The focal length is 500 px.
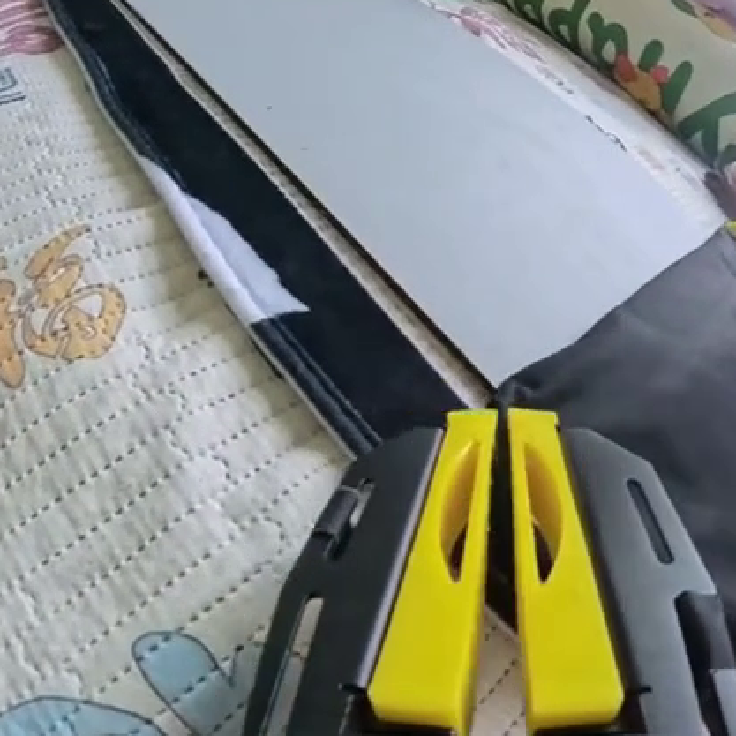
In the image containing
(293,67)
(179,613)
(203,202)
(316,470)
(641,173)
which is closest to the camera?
(179,613)

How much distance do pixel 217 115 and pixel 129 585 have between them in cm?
30.6

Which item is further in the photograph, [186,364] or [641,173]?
[641,173]

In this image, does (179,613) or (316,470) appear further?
(316,470)

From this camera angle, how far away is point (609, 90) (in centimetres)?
102.5

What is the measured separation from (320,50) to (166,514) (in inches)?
18.55

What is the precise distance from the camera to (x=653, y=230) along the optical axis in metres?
0.48

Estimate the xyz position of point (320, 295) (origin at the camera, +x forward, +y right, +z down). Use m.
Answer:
(0.260, -0.025, -0.037)

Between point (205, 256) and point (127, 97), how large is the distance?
0.578 feet

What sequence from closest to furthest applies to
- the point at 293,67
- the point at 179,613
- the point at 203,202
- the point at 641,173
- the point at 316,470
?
the point at 179,613, the point at 316,470, the point at 203,202, the point at 293,67, the point at 641,173

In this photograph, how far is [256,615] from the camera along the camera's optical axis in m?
0.17

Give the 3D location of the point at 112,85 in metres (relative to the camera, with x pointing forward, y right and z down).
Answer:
(0.319, -0.200, -0.204)

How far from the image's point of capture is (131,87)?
326mm

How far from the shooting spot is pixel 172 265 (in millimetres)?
249

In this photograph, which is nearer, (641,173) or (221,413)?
(221,413)

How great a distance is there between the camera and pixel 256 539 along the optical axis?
18.2cm

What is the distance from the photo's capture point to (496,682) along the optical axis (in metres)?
0.17

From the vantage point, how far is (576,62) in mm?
1107

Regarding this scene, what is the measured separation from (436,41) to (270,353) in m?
0.63

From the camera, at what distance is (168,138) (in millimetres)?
298

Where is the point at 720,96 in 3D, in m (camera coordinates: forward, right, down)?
(0.937, 0.843, -0.729)

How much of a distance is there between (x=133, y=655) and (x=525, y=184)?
43.7 centimetres

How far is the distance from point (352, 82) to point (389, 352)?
32.0 centimetres
